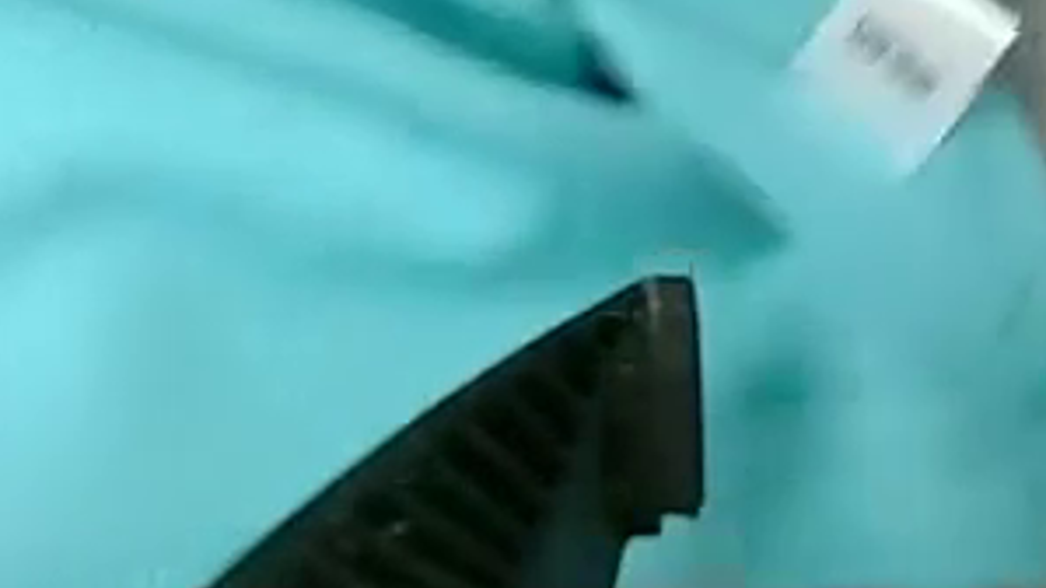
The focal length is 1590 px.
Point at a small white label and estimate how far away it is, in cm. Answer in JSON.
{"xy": [897, 57], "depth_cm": 15.2}
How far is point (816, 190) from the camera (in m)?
0.155
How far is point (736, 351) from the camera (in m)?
0.161
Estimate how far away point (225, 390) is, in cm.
15.9
